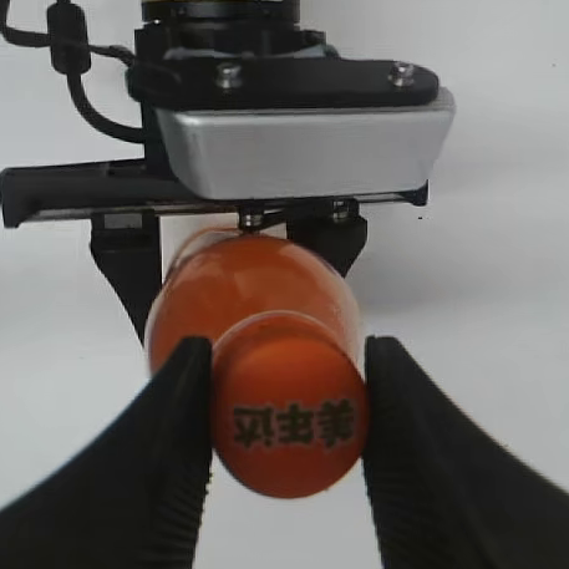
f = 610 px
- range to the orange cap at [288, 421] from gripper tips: 0.016 meters.
